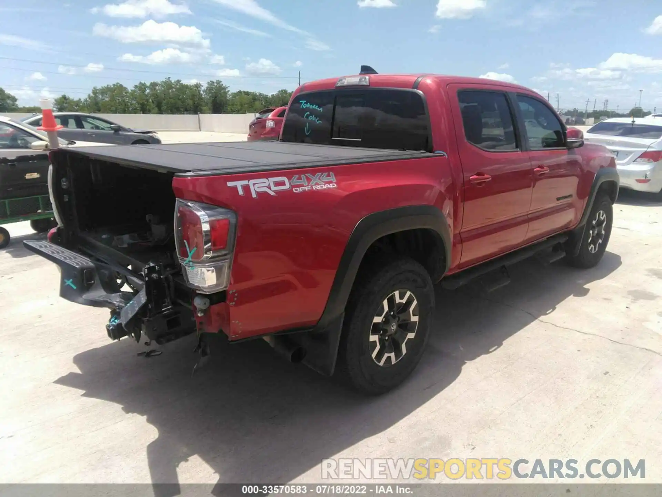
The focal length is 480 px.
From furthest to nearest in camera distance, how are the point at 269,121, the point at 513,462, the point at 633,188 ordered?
the point at 269,121, the point at 633,188, the point at 513,462

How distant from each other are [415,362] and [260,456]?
4.22 ft

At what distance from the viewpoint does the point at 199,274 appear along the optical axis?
2230mm

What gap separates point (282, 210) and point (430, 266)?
1565mm

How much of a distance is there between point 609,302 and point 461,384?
8.03 feet

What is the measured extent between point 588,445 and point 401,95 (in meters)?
2.64

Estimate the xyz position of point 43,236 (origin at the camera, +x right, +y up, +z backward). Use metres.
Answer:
(-4.27, 0.18, -7.11)

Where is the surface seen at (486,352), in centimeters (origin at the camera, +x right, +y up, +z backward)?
(127, -85, -390)

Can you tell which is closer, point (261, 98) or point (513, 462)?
point (513, 462)

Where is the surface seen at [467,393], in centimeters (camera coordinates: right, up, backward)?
(96, -101, -334)

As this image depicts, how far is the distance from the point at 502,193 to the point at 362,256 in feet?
5.50

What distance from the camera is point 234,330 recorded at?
2.38 meters

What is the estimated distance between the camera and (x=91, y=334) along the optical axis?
4.10 m

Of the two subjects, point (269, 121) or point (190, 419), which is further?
point (269, 121)

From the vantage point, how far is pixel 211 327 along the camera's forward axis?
2371 mm

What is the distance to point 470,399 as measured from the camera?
3.26 m

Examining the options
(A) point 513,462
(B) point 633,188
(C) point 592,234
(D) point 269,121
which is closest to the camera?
(A) point 513,462

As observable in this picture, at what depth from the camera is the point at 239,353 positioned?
379cm

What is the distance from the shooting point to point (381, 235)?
2893 mm

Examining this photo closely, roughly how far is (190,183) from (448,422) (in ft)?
7.02

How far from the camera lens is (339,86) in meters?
4.07

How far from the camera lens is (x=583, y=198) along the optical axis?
203 inches

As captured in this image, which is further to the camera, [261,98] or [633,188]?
[261,98]
